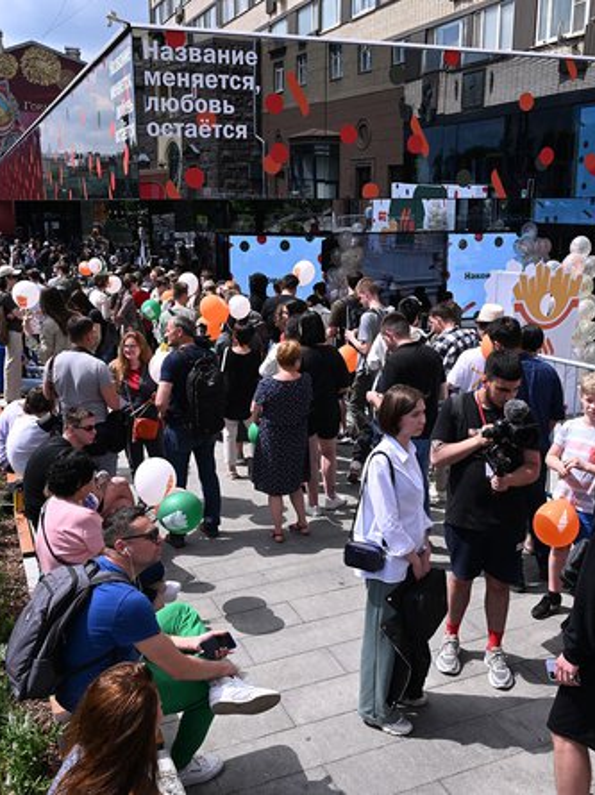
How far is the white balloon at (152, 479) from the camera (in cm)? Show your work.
Endpoints: (154, 457), (154, 507)
Real span: about 33.4 cm
Apparent span = 507 - 457 = 50 px
Focal length: about 750 px
Distance = focal length * real span / apparent span = 750 * 33.4 / 50 = 501.0 cm
